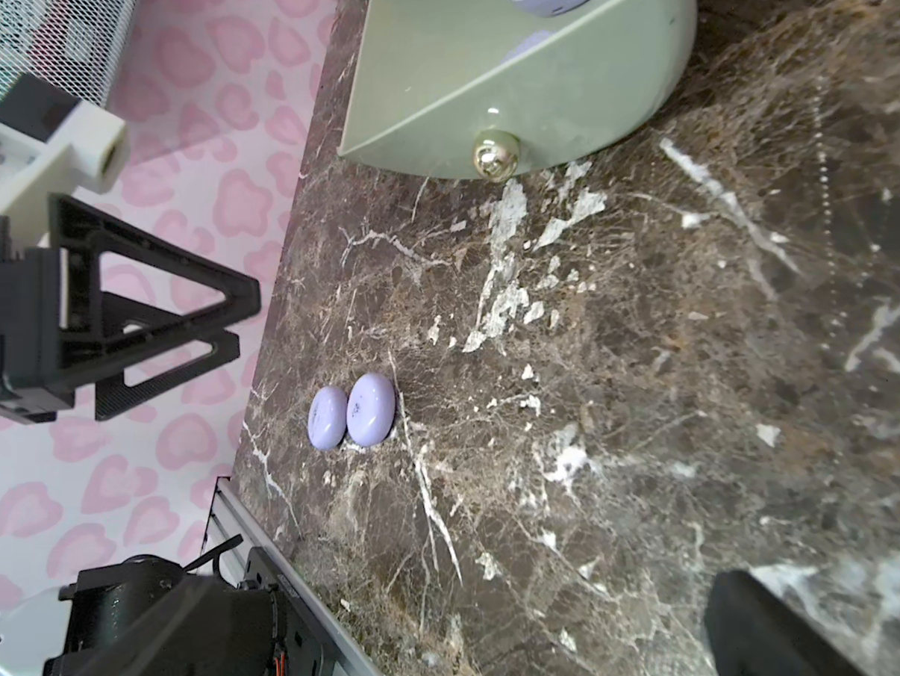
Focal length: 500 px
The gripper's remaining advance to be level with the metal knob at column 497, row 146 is 17.5cm.
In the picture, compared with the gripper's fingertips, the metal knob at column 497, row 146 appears higher.
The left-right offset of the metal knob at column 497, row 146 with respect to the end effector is 1.6cm right.
